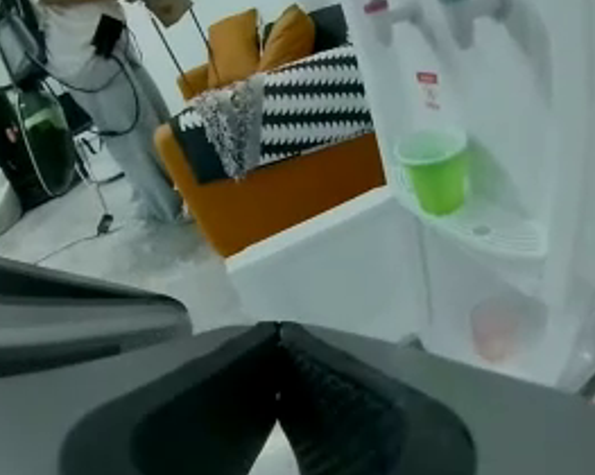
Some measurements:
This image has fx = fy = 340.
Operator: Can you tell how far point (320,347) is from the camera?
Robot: The estimated depth of point (320,347) from the camera is 3.9 inches.
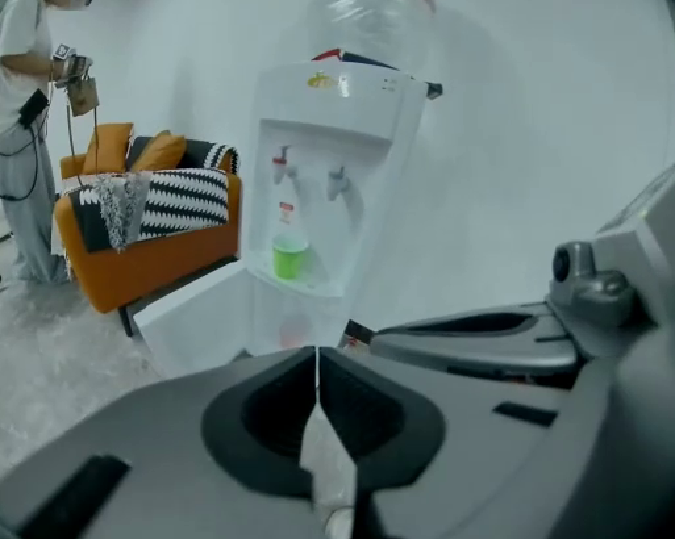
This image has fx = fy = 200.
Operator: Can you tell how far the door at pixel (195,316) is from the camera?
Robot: The estimated depth of the door at pixel (195,316) from the camera is 15.1 inches.
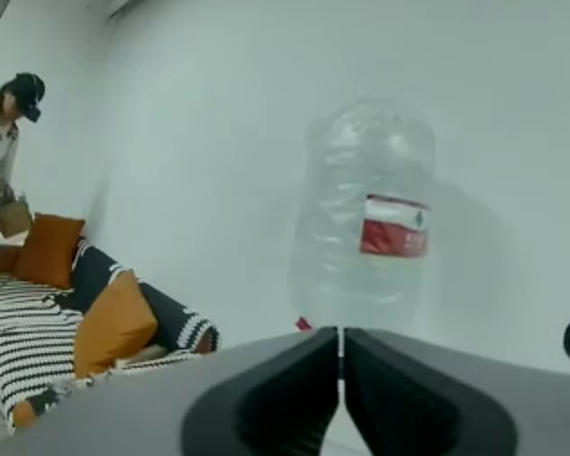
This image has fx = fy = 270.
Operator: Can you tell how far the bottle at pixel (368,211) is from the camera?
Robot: The estimated depth of the bottle at pixel (368,211) from the camera is 16.8 inches.
